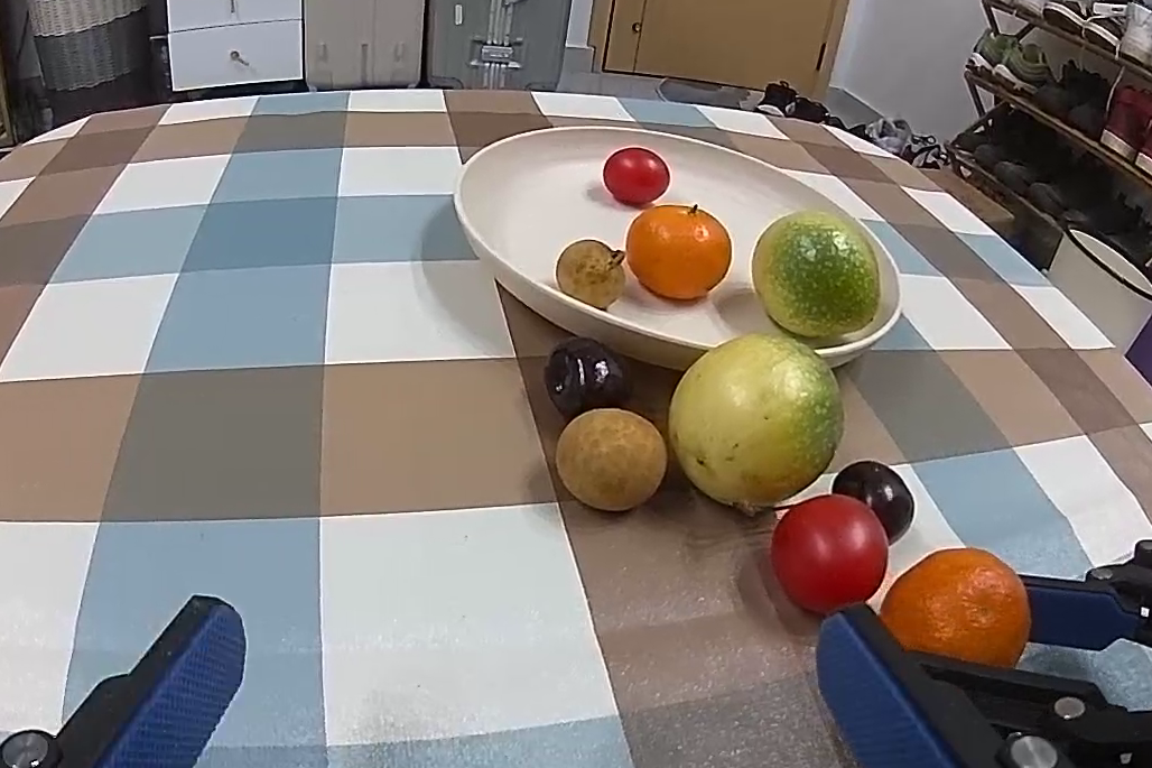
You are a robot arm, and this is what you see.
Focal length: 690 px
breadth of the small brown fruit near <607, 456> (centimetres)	3.4
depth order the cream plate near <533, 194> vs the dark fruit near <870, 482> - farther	cream plate
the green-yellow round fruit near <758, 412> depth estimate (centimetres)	20.0
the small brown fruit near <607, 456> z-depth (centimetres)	20.8
